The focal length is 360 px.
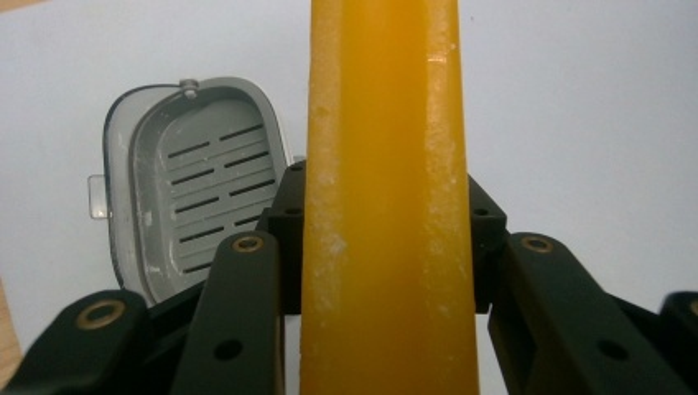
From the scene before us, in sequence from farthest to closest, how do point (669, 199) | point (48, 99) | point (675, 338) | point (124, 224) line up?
point (669, 199) → point (48, 99) → point (124, 224) → point (675, 338)

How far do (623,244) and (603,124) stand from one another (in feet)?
0.30

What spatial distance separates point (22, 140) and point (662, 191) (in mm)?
435

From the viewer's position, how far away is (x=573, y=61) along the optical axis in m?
0.28

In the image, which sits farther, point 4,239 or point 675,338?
point 4,239

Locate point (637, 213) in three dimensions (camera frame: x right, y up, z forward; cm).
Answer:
(20.5, -1.1, 25.2)

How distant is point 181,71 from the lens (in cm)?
24.5

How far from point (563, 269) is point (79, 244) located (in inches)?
9.54

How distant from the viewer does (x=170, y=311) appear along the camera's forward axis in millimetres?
68

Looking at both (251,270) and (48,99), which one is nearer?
(251,270)

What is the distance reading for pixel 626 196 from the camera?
25.4 cm

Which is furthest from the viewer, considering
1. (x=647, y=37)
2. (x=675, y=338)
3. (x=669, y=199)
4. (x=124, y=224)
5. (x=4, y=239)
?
(x=647, y=37)

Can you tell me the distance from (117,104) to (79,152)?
83 mm

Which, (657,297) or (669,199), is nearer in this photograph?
(657,297)

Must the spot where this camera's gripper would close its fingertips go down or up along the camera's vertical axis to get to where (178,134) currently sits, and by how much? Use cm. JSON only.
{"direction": "up", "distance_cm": 3.1}

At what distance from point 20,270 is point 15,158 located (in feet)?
0.23

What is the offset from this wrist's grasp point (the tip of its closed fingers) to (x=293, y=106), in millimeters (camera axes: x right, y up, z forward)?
(-43, 58, 138)

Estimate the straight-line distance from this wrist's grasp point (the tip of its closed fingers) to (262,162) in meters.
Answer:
0.10

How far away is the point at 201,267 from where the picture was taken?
0.597ft

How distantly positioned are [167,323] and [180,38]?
244 millimetres

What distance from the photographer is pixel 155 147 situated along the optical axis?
19.8 centimetres

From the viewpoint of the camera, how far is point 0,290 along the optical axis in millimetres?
196

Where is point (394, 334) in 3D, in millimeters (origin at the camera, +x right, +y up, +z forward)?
(8, -24, 61)

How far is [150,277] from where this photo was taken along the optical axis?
17.3 centimetres

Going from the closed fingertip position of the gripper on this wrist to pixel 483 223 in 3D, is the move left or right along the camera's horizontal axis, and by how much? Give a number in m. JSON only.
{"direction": "right", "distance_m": 0.024}

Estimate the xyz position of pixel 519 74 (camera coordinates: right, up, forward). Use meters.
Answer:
(0.131, 0.095, 0.273)

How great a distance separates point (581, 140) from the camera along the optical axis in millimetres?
263
